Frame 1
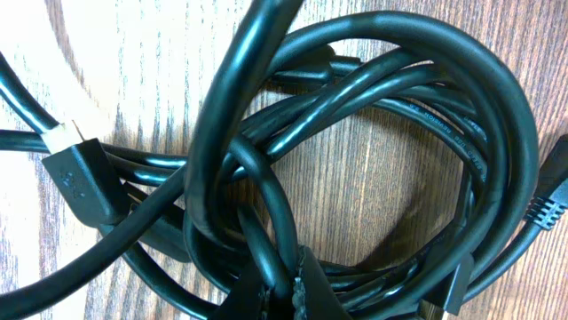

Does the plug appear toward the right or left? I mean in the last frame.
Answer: Left.
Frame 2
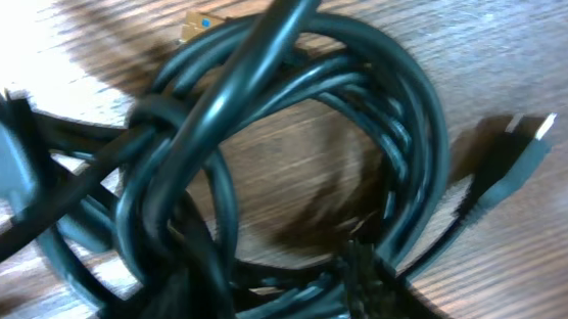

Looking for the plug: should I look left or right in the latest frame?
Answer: Right.
